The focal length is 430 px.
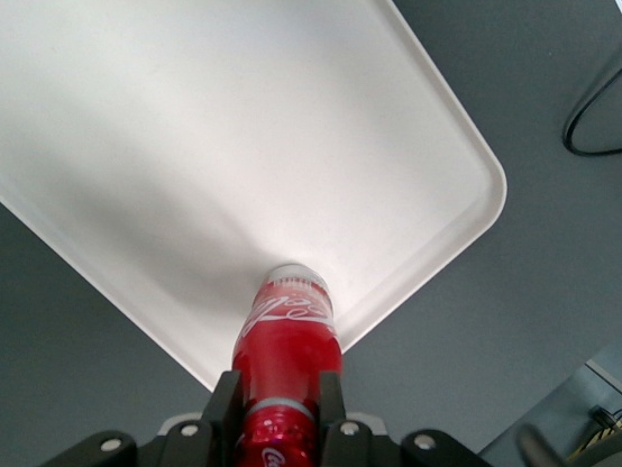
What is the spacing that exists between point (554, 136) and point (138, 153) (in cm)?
29.3

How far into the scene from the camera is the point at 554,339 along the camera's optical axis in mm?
360

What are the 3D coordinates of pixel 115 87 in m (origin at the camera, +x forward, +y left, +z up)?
(0.257, 0.117, 0.087)

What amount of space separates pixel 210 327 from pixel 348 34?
0.21 m

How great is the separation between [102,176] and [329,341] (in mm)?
183

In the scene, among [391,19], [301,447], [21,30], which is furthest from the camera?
[391,19]

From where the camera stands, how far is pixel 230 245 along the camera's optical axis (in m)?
0.29

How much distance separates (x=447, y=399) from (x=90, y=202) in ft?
1.00

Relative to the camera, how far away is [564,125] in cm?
32.3

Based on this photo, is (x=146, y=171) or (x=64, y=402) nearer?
(x=146, y=171)

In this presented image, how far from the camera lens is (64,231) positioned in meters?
0.27

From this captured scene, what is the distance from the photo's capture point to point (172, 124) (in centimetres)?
26.7

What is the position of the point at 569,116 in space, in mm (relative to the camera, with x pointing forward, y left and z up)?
(322, -190, 86)

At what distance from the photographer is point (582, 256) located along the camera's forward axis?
1.147 feet

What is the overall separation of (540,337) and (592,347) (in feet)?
0.18

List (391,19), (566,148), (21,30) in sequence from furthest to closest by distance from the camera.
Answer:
(566,148)
(391,19)
(21,30)

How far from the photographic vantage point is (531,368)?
362 mm

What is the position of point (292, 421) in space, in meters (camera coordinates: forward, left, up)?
(0.121, 0.005, -0.054)

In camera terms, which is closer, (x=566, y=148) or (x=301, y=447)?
(x=301, y=447)

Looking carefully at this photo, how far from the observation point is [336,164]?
0.29 metres

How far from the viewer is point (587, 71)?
319 millimetres

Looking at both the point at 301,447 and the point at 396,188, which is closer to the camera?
the point at 301,447

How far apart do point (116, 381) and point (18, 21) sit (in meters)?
0.23
